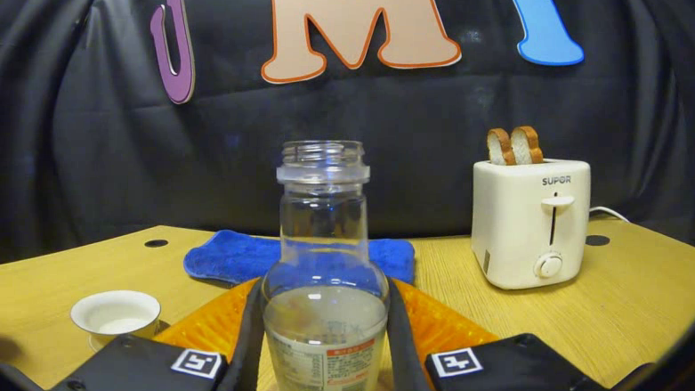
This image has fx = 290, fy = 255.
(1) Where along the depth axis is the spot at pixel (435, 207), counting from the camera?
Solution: 54 cm
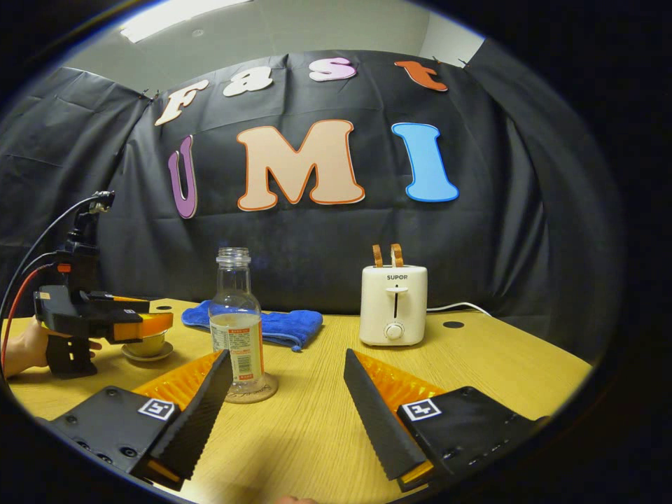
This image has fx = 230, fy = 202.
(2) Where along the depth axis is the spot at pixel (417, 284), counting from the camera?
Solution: 40 cm
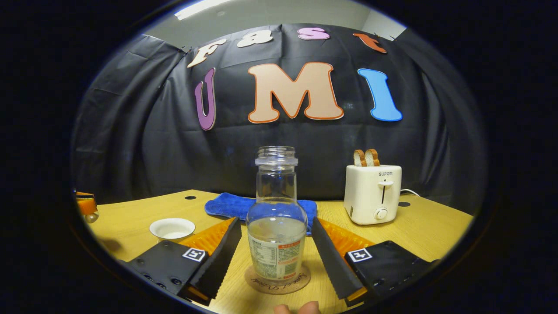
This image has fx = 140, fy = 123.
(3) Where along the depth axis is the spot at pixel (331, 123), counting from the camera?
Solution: 51 cm
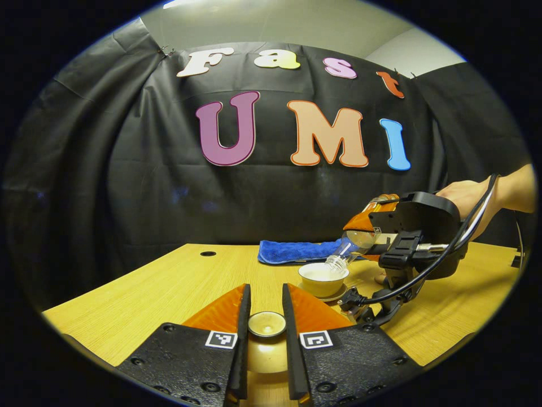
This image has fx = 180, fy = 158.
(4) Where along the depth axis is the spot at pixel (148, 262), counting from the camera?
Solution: 56 cm
